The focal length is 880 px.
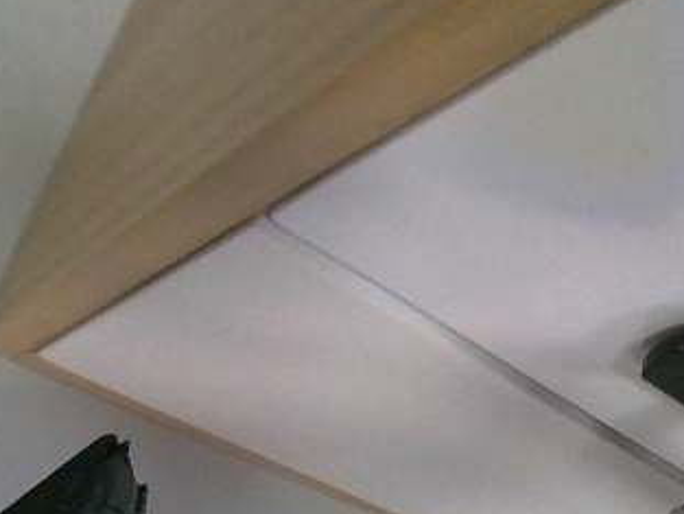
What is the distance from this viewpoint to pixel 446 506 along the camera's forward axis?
26.2cm

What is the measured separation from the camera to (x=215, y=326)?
0.186 metres

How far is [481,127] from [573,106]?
0.013 meters

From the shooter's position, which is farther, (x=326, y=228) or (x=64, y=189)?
(x=64, y=189)

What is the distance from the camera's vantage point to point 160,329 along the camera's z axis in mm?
194

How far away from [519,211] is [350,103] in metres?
0.029

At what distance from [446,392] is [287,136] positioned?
0.080 m

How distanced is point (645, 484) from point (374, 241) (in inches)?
4.52

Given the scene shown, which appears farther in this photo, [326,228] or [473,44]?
[326,228]

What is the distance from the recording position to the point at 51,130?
0.867ft

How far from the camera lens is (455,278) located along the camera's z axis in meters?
0.147

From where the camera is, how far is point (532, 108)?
0.111 meters

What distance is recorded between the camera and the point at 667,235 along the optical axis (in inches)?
4.95

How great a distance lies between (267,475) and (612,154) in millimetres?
182

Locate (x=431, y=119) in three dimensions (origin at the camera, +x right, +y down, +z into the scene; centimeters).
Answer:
(1.2, -1.8, 11.6)

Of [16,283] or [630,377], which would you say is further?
[16,283]

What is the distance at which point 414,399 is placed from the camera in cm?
19.4

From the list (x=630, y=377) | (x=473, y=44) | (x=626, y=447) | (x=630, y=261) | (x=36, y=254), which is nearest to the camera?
(x=473, y=44)

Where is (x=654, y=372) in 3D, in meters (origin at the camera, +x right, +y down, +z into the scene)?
(0.056, 0.021, 0.151)

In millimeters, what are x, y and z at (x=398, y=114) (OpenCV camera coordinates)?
(8, -19, 118)

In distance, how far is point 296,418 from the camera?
0.223 metres

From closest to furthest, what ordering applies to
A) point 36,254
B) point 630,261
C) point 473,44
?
point 473,44 < point 630,261 < point 36,254

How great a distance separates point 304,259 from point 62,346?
93 mm
